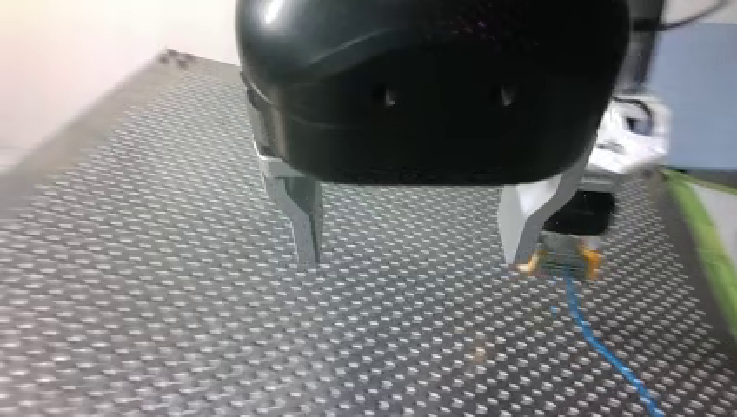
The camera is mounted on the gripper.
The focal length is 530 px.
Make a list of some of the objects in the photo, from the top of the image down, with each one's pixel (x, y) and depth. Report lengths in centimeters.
1. blue panel: [694, 72]; 100.8 cm
2. green strip: [720, 270]; 65.2 cm

